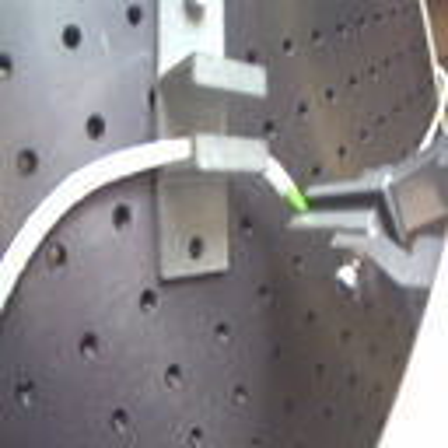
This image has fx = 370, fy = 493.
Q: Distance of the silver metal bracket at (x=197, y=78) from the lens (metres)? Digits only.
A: 0.104
